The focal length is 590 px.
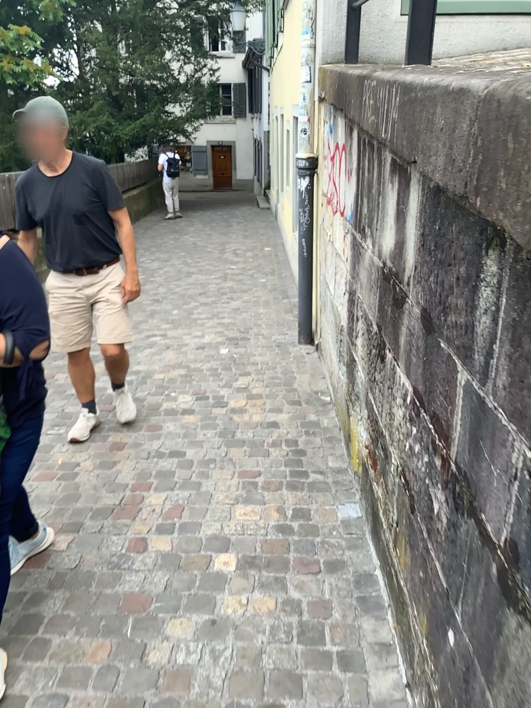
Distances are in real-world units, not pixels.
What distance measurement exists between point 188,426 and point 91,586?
129cm

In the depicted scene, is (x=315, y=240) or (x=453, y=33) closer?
(x=453, y=33)

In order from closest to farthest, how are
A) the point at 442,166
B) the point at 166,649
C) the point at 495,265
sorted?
the point at 495,265, the point at 442,166, the point at 166,649

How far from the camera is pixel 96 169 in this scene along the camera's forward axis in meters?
2.79

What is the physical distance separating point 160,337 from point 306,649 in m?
3.40

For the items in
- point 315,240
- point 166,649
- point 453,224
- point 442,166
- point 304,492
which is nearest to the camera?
point 442,166

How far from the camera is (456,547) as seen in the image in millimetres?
1156

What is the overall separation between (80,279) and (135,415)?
0.92 meters

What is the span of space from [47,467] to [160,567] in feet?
3.34

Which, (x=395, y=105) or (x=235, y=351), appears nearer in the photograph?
(x=395, y=105)

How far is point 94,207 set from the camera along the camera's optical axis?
277 centimetres

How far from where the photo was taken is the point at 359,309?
7.80 feet

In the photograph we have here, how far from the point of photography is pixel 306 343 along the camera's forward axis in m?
4.61

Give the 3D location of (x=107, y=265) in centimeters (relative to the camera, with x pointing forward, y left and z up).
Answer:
(287, 76, 39)

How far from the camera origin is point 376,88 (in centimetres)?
156

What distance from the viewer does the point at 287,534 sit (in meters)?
2.29

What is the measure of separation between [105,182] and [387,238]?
155cm

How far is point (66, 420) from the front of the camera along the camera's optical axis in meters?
3.44

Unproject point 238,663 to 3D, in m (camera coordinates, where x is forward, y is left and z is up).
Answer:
(1.70, 0.08, -0.91)

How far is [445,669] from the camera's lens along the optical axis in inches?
47.6

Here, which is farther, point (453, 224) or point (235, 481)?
point (235, 481)

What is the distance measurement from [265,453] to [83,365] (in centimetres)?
102

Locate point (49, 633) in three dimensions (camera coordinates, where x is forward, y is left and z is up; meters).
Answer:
(1.83, 0.66, -0.89)
